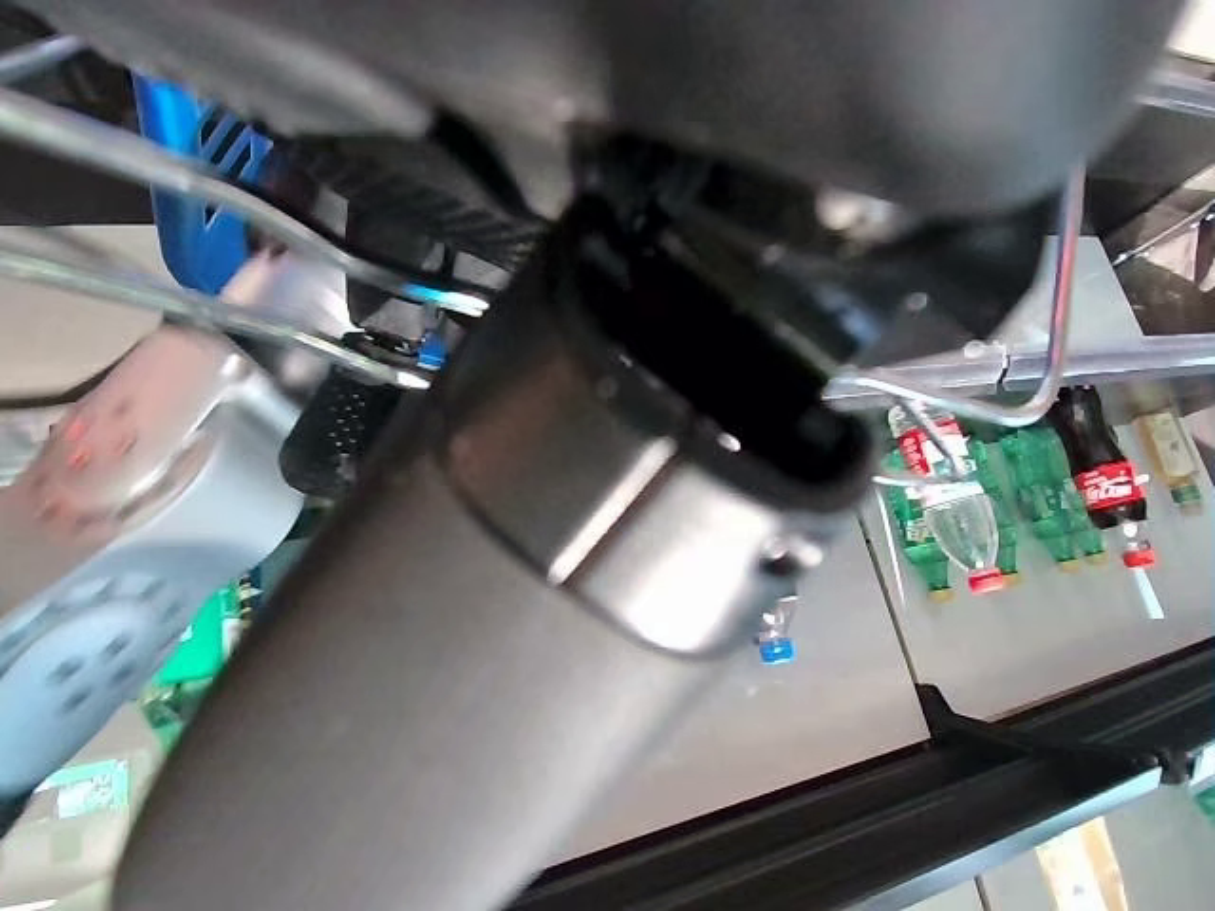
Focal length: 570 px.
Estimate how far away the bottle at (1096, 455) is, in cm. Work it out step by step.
True size ≈ 22.1 cm
Edges: (1069, 388), (1141, 566)
Size in the image = sqrt((1141 - 1069)^2 + (566 - 388)^2) = 192 px
Distance = focal length * true size / size in the image = 570 * 22.1 / 192 = 65.6 cm
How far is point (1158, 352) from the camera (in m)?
0.697
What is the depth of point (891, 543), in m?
0.853
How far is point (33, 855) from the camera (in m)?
0.488
